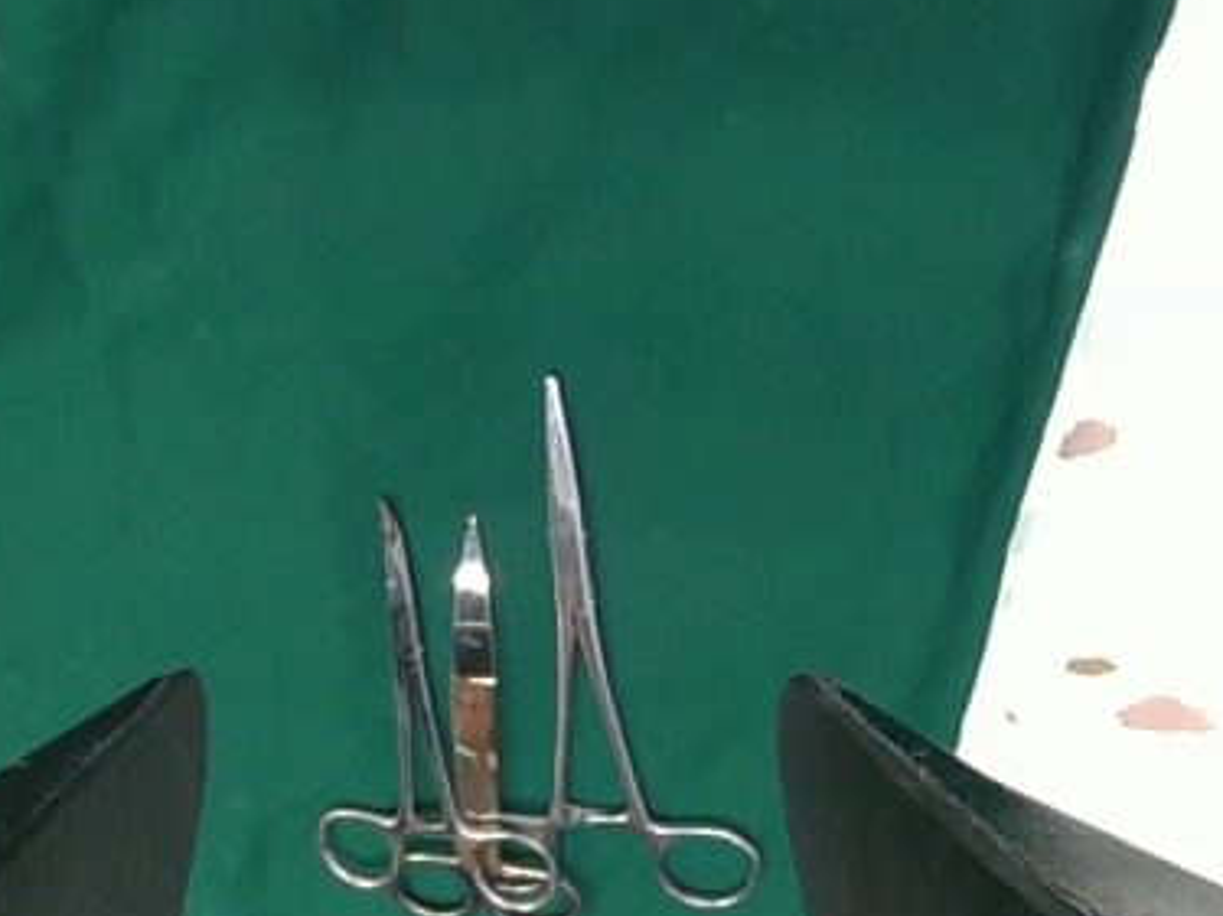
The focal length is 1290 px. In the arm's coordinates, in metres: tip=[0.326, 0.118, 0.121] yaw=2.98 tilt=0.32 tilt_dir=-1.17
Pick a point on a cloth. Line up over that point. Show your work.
Cloth: pixel (30, 177)
Going straight down, the gripper lands at: (597, 306)
Error right in the image ≈ -0.105 m
Error up in the image ≈ 0.019 m
Image right, in the arm's axes = (cos(yaw), sin(yaw)) = (cos(2.98), sin(2.98)) = (-0.987, 0.161)
Image up, in the arm's axes = (-sin(yaw), cos(yaw)) = (-0.161, -0.987)
Move = error right × image right + error up × image up = -0.105 × (-0.987, 0.161) + 0.019 × (-0.161, -0.987) = (0.101, -0.036) m
Target = tip + move = (0.326, 0.118) + (0.101, -0.036) = (0.427, 0.082) m
Distance to move = √(0.101² + (-0.036)²) = 0.107 m
Lined up already (within 0.02 m)? 0.107 ≥ 0.02, so no
